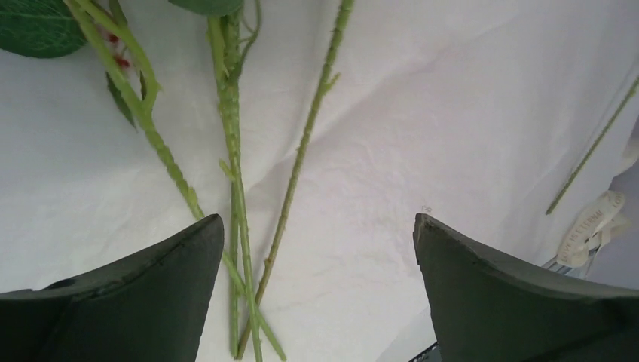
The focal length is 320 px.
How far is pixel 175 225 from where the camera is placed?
180mm

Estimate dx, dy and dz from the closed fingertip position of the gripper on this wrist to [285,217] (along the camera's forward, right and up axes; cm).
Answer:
(6.6, -2.2, -0.6)

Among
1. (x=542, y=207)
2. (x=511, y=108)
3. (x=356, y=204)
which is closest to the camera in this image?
(x=356, y=204)

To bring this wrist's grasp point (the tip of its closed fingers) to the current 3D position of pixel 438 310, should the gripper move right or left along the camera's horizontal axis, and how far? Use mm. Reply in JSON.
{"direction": "right", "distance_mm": 45}

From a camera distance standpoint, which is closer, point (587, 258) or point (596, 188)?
point (596, 188)

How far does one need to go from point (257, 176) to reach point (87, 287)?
13.0 cm

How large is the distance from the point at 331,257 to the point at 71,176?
6.93 inches

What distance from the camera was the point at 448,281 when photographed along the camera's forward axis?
0.356ft

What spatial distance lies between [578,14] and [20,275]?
0.457m

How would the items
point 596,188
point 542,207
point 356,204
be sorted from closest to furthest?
point 356,204
point 542,207
point 596,188

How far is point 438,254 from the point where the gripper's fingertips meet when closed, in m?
0.055

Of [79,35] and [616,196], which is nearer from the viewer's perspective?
[79,35]

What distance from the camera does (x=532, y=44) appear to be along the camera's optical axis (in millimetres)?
283

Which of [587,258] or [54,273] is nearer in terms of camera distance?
[54,273]

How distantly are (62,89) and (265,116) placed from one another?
9.1 centimetres

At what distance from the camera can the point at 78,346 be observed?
2.41 inches

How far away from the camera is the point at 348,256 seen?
266mm

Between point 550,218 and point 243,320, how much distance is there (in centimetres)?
45.3

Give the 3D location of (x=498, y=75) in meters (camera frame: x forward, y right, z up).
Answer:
(0.275, 0.152, 0.092)

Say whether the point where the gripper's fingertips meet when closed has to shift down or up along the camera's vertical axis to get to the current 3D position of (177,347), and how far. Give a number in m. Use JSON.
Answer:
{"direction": "down", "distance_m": 0.034}

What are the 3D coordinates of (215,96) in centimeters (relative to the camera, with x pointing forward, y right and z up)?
(16.4, -5.4, 4.3)

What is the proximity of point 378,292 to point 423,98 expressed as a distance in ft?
0.602

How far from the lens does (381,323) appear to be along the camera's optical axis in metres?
0.336

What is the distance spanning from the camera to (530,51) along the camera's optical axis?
0.938ft

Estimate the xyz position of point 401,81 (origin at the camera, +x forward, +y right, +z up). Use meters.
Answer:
(0.223, 0.055, 0.070)

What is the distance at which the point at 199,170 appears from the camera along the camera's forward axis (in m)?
0.175

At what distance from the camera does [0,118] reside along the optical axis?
12.6 centimetres
